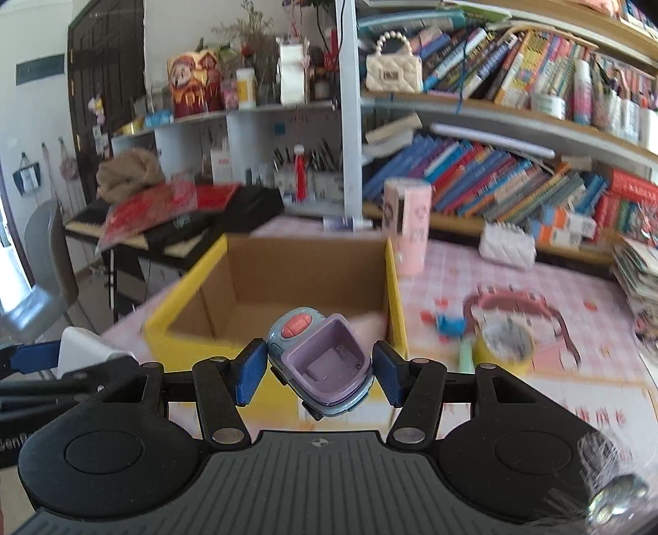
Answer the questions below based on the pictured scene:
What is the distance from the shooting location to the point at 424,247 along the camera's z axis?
1.703ft

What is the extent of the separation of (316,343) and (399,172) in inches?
26.85

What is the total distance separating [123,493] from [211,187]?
93.6 centimetres

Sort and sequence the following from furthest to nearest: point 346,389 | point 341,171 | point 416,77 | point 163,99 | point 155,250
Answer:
point 163,99 > point 341,171 > point 155,250 > point 416,77 > point 346,389

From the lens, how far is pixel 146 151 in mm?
1024

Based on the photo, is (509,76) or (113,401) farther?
(509,76)

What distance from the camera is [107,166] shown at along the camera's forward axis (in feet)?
3.105

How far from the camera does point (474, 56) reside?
0.489 m

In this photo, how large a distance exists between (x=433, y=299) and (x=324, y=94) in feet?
1.926

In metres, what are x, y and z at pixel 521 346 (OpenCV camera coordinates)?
(0.268, 0.095, 0.331)

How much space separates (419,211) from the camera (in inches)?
18.72

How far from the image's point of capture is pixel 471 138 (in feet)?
1.918

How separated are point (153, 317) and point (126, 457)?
0.843 ft

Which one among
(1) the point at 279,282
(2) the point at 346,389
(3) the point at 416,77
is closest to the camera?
(2) the point at 346,389

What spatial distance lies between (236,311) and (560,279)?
0.647m

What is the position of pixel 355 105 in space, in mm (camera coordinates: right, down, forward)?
(86, -372, 605)

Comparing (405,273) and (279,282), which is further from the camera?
(405,273)

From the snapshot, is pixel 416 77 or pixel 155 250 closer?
pixel 416 77

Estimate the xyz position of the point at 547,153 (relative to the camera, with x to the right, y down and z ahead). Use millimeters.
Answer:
(531, -275, 518)

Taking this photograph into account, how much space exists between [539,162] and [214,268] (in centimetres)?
71.8

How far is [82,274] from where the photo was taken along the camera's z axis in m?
2.092

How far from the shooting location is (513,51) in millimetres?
440

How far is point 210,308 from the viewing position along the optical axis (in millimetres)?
386
